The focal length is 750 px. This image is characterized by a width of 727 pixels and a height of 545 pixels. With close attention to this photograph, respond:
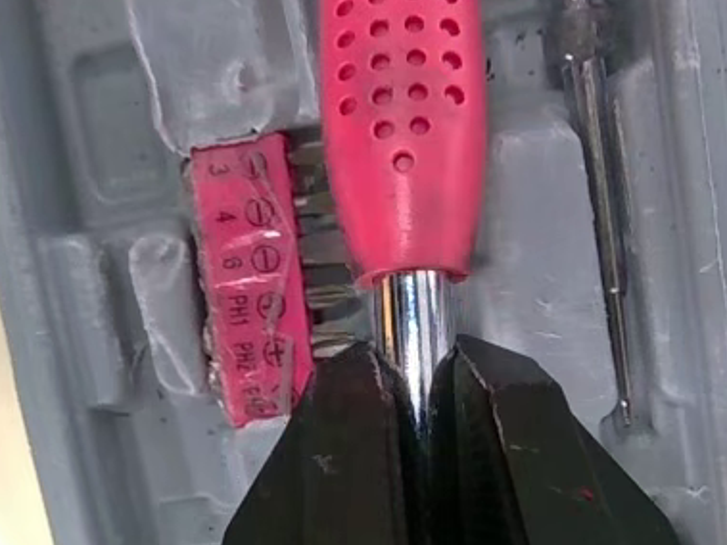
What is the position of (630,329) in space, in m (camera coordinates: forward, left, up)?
(0.120, -0.042, -0.009)

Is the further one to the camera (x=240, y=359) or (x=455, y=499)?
(x=240, y=359)

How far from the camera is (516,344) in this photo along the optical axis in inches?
4.76

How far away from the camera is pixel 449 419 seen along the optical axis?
0.09m

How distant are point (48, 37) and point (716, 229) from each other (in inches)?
4.56

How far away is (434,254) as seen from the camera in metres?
0.10

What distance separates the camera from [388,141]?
0.326 feet

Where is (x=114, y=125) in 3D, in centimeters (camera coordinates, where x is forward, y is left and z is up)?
(13.4, 4.4, 2.6)

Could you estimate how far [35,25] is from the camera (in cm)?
13.2

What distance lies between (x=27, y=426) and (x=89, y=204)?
0.135 feet

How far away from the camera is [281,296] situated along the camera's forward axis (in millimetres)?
126

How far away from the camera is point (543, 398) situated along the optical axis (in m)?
0.07

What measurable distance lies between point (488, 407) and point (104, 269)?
81mm

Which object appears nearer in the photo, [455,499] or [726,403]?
[455,499]

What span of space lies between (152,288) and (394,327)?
4.9 cm

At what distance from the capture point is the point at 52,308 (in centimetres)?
13.1

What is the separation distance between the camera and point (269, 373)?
4.97 inches

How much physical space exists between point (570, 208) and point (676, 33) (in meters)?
0.03

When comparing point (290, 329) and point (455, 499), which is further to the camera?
point (290, 329)

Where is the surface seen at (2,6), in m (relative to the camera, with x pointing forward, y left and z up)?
(0.130, 0.062, 0.046)
